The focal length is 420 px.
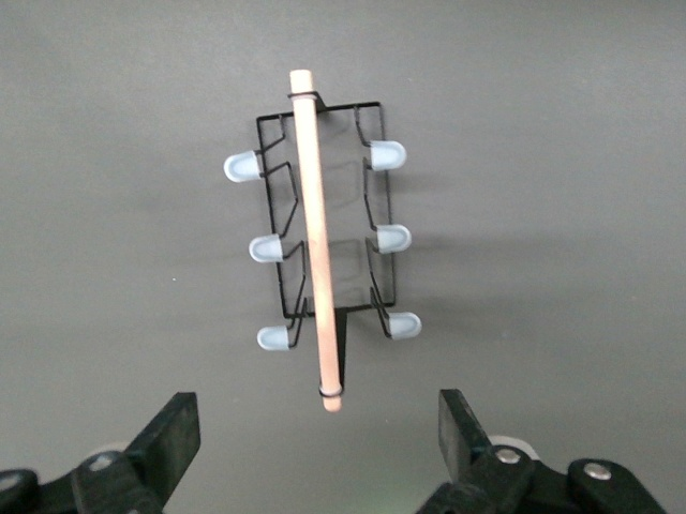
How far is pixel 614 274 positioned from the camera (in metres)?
0.48

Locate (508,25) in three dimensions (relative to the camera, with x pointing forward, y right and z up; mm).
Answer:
(413, 163, 237)

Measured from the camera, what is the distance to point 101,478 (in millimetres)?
99

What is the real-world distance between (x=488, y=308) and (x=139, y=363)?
1.411 feet

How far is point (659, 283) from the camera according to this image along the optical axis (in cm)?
48.4

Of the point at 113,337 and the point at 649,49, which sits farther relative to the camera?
the point at 113,337

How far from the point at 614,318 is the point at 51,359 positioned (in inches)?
27.14

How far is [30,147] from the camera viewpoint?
0.44 m

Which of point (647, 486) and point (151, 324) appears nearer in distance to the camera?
point (151, 324)

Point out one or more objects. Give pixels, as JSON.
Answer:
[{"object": "black cup holder", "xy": [342, 348]}]

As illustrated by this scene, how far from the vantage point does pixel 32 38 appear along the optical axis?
41.6 centimetres

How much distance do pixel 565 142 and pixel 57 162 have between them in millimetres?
550

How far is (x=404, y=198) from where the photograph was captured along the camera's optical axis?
18.07 inches

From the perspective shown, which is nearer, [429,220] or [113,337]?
[429,220]

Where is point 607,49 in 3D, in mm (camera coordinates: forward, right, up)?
(419, 265, 216)

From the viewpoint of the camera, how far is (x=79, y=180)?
45.3 centimetres

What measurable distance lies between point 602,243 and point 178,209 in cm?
48.2

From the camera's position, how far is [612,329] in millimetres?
499
